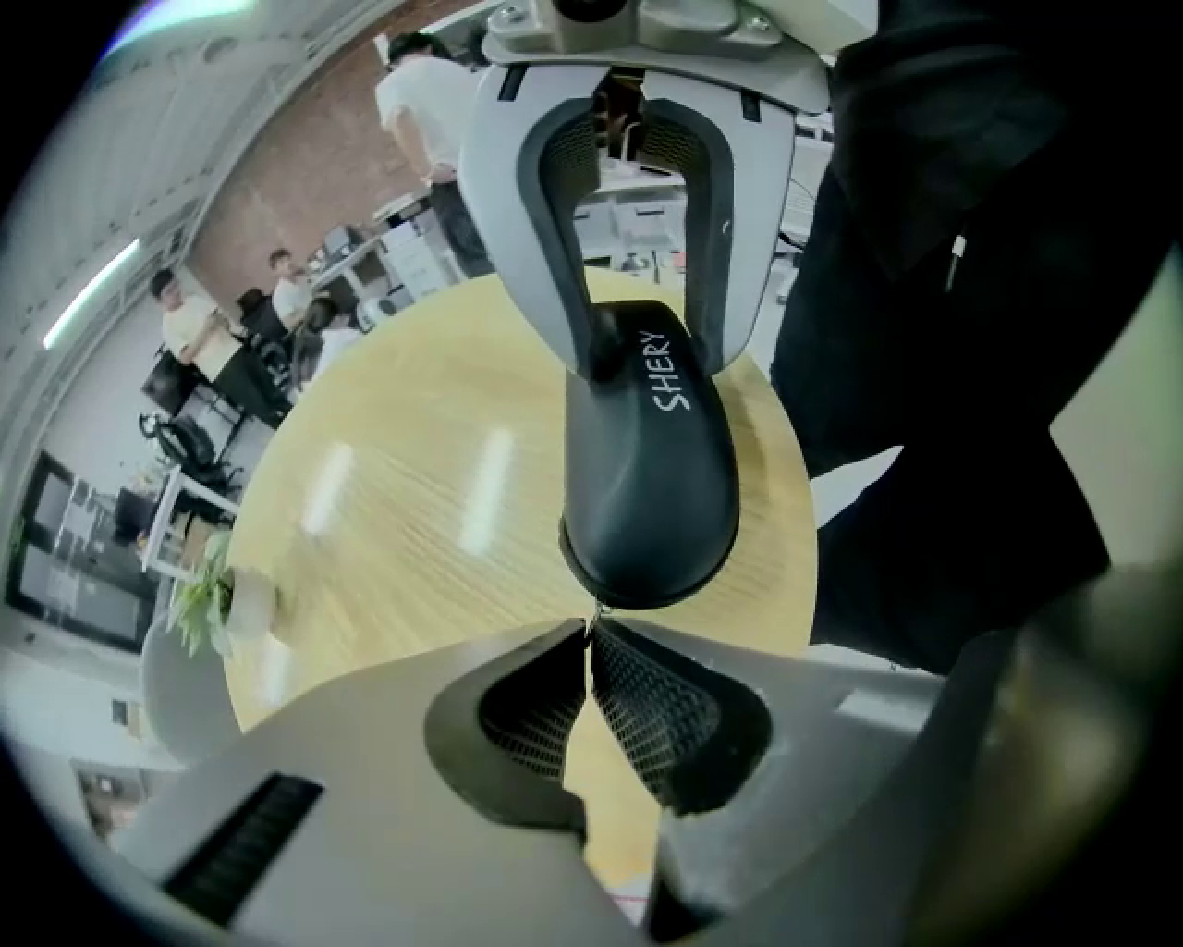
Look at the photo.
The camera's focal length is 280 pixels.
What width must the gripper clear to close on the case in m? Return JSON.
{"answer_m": 0.066}

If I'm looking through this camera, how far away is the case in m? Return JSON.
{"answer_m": 0.092}

